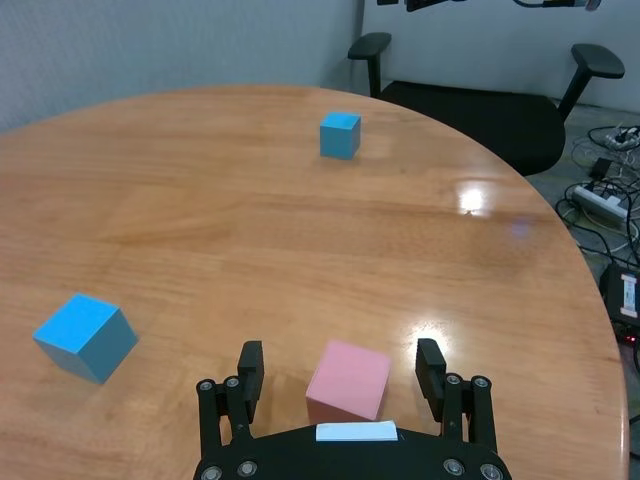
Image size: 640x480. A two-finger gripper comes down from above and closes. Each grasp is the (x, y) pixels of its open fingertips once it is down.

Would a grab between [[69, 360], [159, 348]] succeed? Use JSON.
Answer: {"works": false, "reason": "finger_hits_object"}

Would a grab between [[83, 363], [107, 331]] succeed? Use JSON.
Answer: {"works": false, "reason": "too_narrow"}

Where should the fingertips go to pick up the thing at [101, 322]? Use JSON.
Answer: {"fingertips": [[59, 391], [126, 309]]}

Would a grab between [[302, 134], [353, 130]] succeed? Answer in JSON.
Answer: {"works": false, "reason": "slips"}

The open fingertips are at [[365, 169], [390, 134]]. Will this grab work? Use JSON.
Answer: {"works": false, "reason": "misses"}

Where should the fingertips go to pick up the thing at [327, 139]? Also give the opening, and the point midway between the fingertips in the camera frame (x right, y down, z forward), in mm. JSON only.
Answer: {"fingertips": [[314, 139], [367, 147]], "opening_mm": 52, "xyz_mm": [23, -93, 364]}

